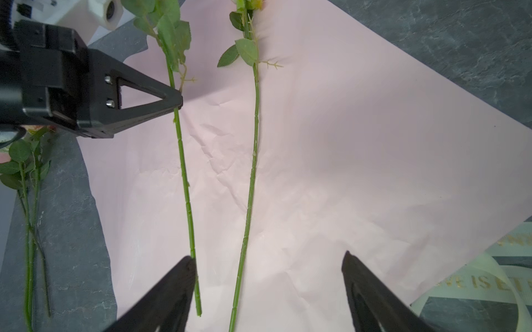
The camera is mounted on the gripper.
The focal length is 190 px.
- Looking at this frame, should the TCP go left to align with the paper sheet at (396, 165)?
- nope
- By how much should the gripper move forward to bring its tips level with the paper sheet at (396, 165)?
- 4.3 in
